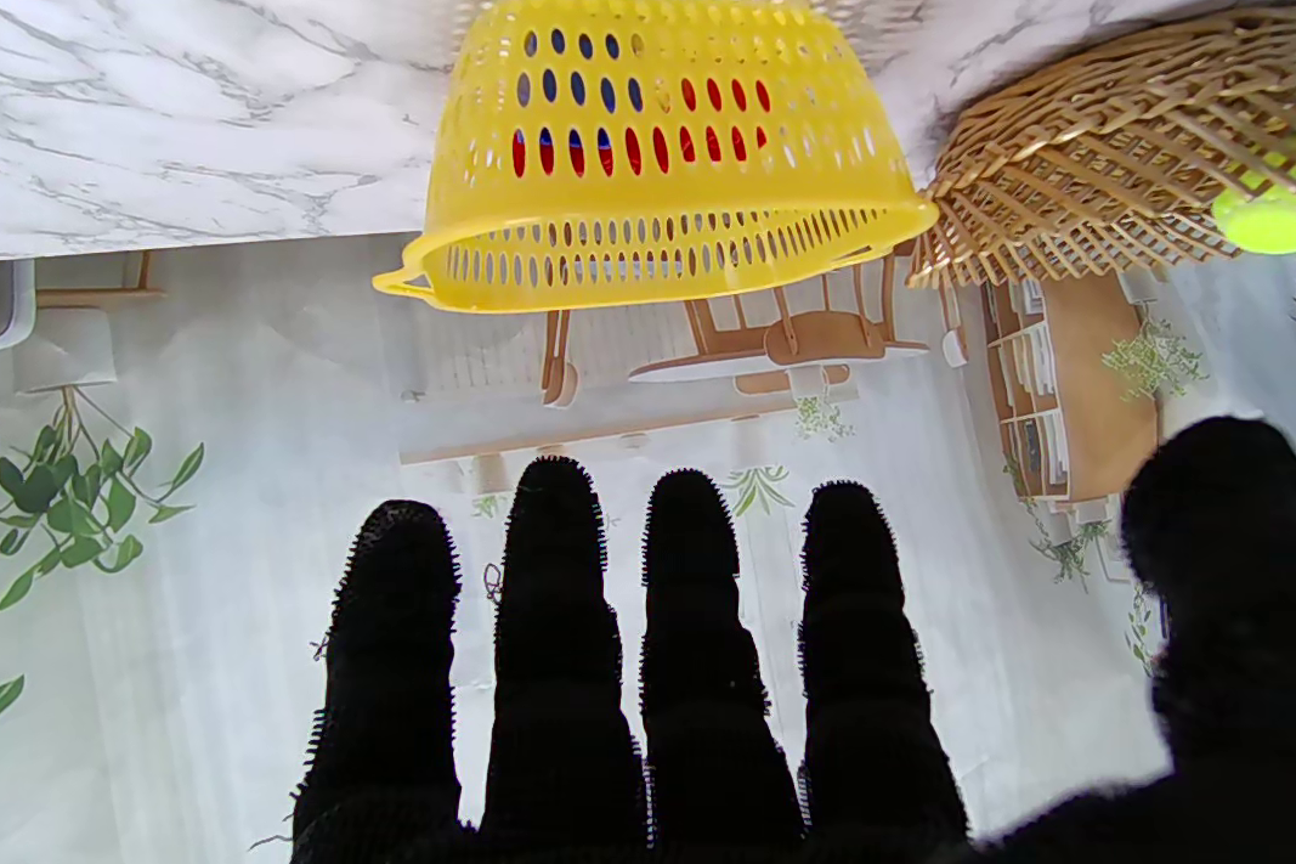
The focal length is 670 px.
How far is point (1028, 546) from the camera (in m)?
0.918
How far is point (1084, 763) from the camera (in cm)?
89.3
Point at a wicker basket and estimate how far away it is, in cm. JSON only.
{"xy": [1090, 163], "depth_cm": 25.0}
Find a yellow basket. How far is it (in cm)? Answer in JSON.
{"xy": [668, 157], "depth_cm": 16.4}
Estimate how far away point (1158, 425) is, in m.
1.025
